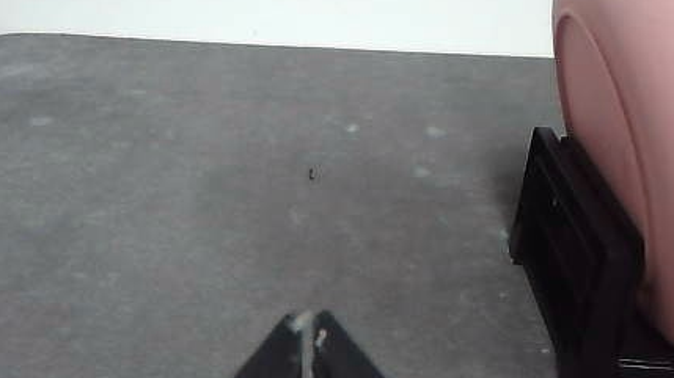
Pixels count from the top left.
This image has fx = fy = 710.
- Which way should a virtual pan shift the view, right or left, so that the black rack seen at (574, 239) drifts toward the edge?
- Left
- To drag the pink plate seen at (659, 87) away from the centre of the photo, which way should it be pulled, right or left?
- Right
